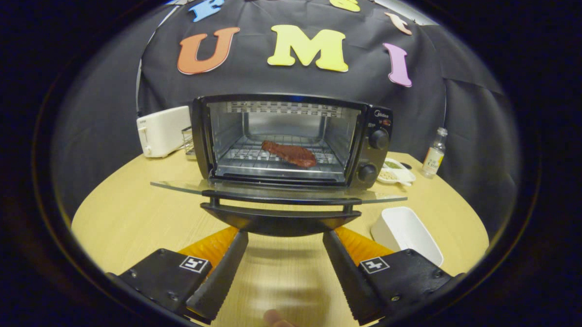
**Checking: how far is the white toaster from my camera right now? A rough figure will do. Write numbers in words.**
Three hundred fifty-seven millimetres.

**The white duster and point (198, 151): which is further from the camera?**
No white duster in view.

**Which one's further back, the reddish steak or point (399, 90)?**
Point (399, 90).

